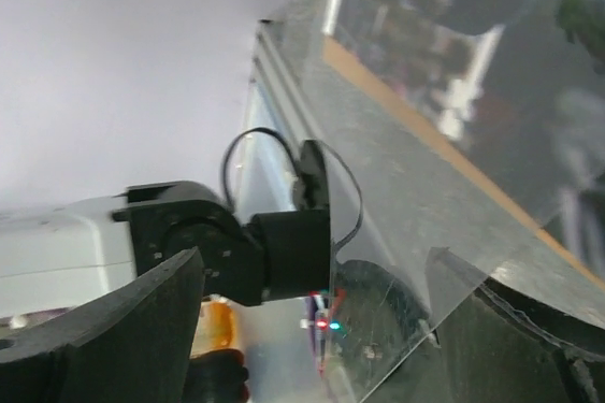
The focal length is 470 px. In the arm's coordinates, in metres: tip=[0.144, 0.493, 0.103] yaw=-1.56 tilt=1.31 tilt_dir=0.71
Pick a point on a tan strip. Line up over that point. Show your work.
Tan strip: pixel (342, 60)
Spot straight below the gripper: (530, 244)
Offset right in the picture: about -0.166 m
Offset up in the picture: about 0.111 m
Picture right, in the arm's axes = (cos(yaw), sin(yaw)) = (cos(-1.56), sin(-1.56)) = (0.011, -1.000)
Picture up, in the arm's axes = (-sin(yaw), cos(yaw)) = (1.000, 0.011)
Move = offset right * picture right + offset up * picture up = -0.166 * (0.011, -1.000) + 0.111 * (1.000, 0.011) = (0.109, 0.167) m
New position = tip + move = (0.144, 0.493) + (0.109, 0.167) = (0.253, 0.660) m
Length of the move = sqrt(0.109^2 + 0.167^2) = 0.199 m
Lined up to begin with (within 0.02 m)? 0.199 >= 0.02, so no
